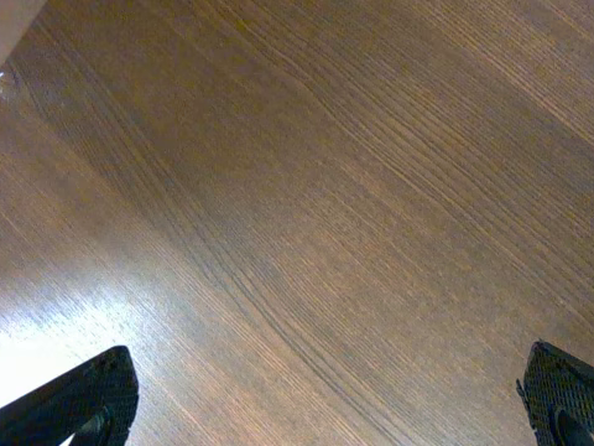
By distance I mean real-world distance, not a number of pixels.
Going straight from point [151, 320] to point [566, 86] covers 39 cm.
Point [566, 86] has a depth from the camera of 28 cm.
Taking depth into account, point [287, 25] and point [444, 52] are 13 cm apart.
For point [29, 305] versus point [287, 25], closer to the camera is point [287, 25].
